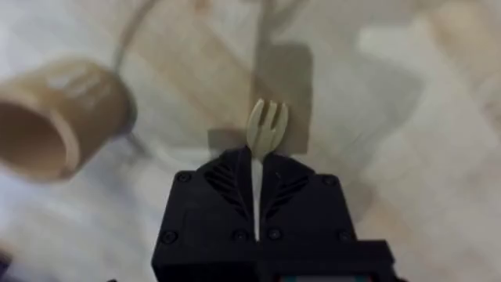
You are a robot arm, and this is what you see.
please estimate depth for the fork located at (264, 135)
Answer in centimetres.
roughly 20.3 cm
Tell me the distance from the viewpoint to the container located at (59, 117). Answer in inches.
roughly 5.3 in
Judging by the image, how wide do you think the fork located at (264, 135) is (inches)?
roughly 1.0 in
